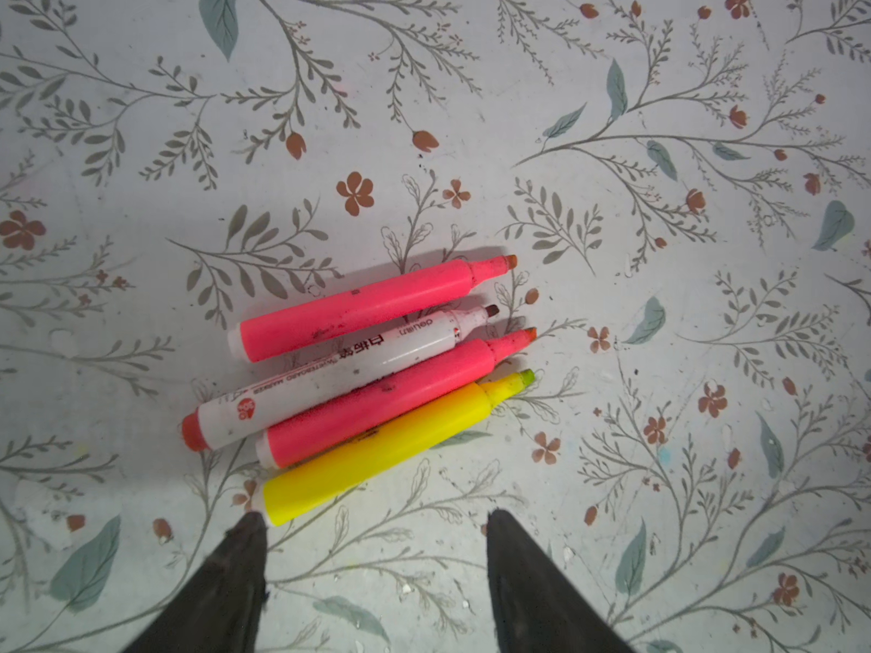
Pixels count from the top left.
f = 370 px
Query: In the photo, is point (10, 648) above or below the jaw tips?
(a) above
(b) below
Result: b
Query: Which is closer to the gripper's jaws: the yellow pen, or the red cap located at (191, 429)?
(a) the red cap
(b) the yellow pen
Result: b
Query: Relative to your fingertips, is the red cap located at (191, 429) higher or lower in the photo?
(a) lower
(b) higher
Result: b
